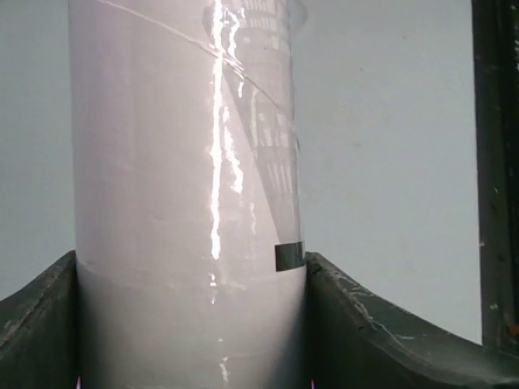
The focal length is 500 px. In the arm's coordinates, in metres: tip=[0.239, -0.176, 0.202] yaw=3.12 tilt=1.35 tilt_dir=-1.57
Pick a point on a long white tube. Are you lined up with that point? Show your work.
Long white tube: at (184, 137)
Spot straight below the gripper: (197, 263)
Offset right in the image ~ 0.003 m
Offset up in the image ~ 0.010 m
Image right, in the arm's axes = (cos(yaw), sin(yaw)) = (cos(3.12), sin(3.12)) = (-1.000, 0.022)
Image up, in the arm's axes = (-sin(yaw), cos(yaw)) = (-0.022, -1.000)
Move = offset right * image right + offset up * image up = 0.003 * (-1.000, 0.022) + 0.010 * (-0.022, -1.000) = (-0.003, -0.010) m
Target = tip + move = (0.239, -0.176) + (-0.003, -0.010) = (0.236, -0.186) m
Distance to move = sqrt((-0.003)**2 + (-0.010)**2) = 0.010 m
Lined up (within 0.02 m)? 0.010 < 0.02, so yes
